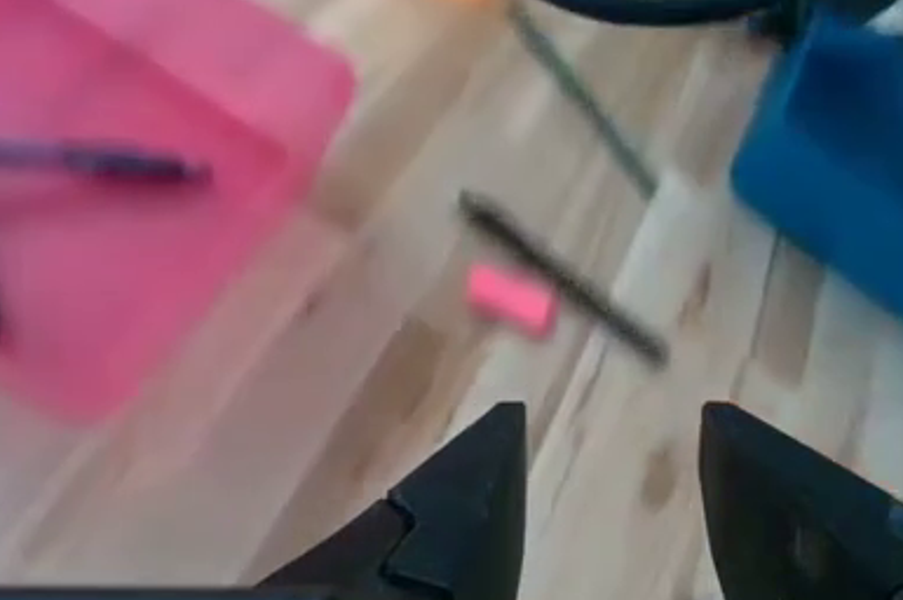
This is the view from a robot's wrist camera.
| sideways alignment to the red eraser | Left: 3.4 centimeters |
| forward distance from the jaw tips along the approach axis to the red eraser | 28.0 centimeters |
